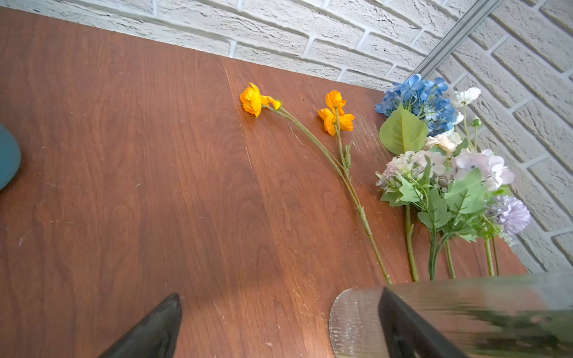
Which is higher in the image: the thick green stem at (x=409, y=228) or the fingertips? the thick green stem at (x=409, y=228)
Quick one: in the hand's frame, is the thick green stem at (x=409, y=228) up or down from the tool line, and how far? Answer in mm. down 135
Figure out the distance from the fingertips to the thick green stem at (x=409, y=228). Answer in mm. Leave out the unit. 343
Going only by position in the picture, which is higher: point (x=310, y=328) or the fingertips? the fingertips
